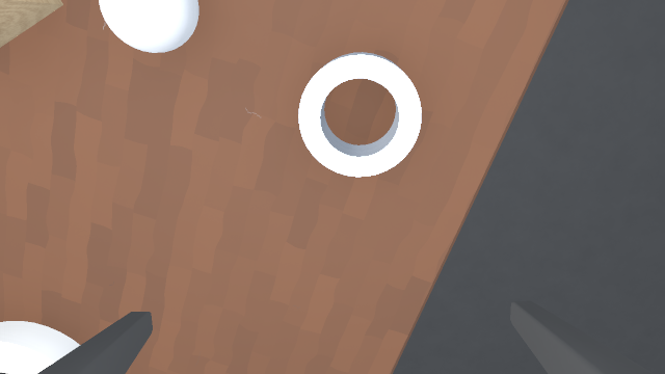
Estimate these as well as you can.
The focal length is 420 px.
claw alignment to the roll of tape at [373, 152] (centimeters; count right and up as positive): 1.8, 3.6
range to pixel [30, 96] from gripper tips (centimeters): 18.2
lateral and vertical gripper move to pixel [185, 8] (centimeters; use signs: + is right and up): -5.4, 9.1
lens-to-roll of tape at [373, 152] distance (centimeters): 17.9
